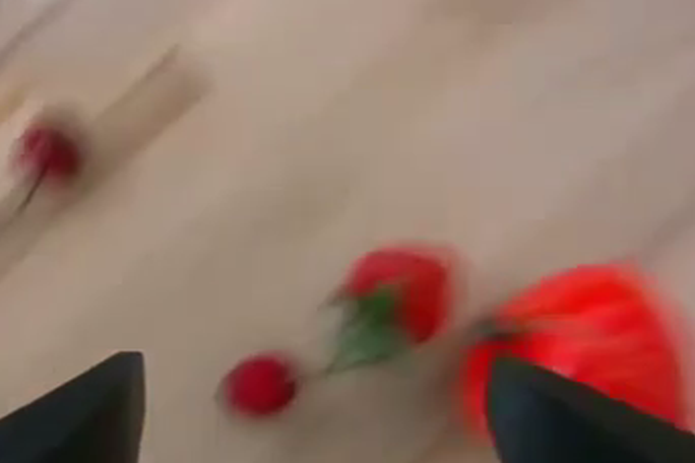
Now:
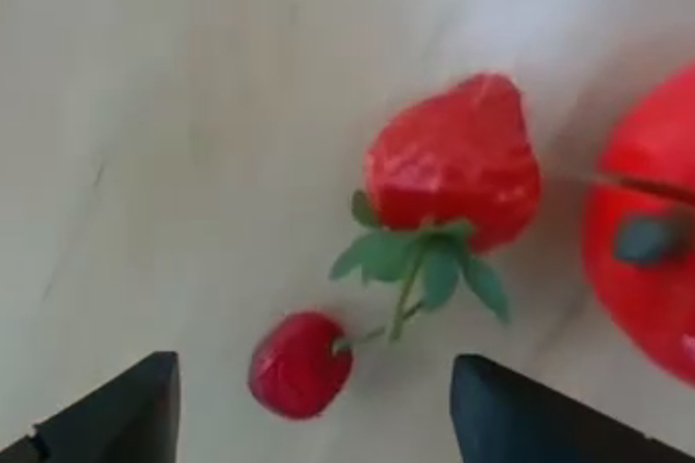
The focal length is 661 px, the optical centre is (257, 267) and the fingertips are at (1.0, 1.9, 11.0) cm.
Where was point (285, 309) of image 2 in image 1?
[260, 347]
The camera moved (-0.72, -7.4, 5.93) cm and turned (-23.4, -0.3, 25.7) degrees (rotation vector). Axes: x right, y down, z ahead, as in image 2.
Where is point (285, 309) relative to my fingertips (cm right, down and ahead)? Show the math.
In image 1: (260, 347)
Lens distortion: small
Corrected for the turn = (260, 347) rotated by (23.4, 0.3, -25.7) degrees = (237, 70)
Shift in y = 70 − 309 = -239 px
Pixels from centre = 70 − 267 = -197 px
Depth = (focal length × move down − pixels from centre × move ahead) / shift = (661 × (-7.4) − (-197) × 5.93) / (-239) = (-4891.4 − (-1168.21)) / (-239) = -3723.19 / (-239) = 15.6 cm
Right of the camera = (x − centre x) × depth / focal length = (285 − 257) × 15.6 / 661 = 0.7 cm
Down from the camera = (y − centre y) × depth / focal length = (309 − 267) × 15.6 / 661 = 1.0 cm
Offset = (right, down, depth) − fingertips = (0.7, 1.0, 15.6) − (1.0, 1.9, 11.0) = (-0.3, -0.9, 4.6) cm
Between the fingers? no
